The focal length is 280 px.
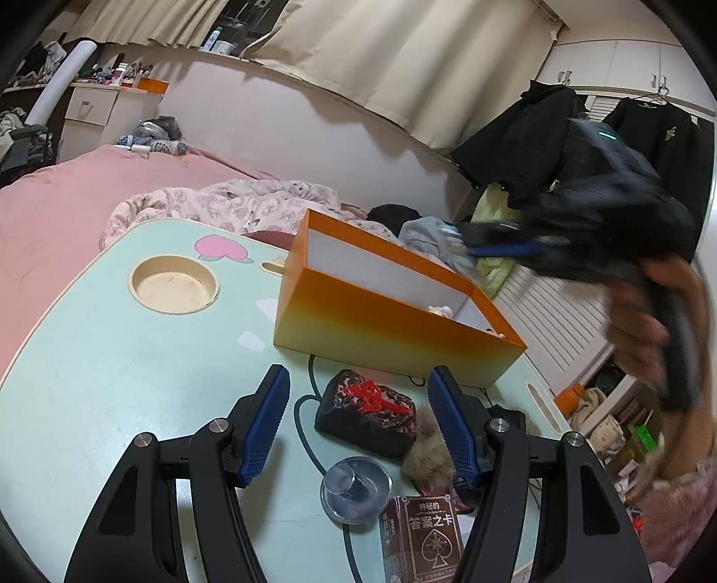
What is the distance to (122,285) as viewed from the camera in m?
0.149

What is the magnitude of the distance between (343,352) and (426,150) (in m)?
1.461

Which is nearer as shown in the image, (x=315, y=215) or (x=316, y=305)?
(x=316, y=305)

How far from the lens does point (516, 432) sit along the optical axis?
66 millimetres

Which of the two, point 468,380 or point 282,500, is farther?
point 468,380

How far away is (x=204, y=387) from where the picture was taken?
0.134 metres

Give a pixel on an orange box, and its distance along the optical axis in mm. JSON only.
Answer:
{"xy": [386, 332], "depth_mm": 194}

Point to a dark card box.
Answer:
(426, 538)

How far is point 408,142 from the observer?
1283 mm

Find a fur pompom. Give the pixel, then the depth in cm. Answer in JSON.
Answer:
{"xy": [426, 453], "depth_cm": 13.8}

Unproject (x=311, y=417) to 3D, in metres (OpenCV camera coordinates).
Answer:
(-0.028, 0.071, 0.157)

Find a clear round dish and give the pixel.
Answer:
[356, 489]

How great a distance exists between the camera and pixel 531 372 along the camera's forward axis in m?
0.381

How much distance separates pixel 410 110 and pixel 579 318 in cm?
119.4

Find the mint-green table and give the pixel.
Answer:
[112,368]

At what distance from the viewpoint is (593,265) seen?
158mm

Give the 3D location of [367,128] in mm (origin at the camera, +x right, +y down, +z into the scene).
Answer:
(55, -885, 1220)

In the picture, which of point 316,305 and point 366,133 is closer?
point 316,305

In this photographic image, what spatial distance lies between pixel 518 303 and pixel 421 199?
0.818 m

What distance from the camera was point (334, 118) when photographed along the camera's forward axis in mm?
1171

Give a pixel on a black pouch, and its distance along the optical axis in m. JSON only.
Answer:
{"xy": [368, 413], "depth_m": 0.144}

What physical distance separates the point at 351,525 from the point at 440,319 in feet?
0.487

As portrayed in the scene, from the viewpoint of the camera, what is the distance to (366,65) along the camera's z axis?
989mm
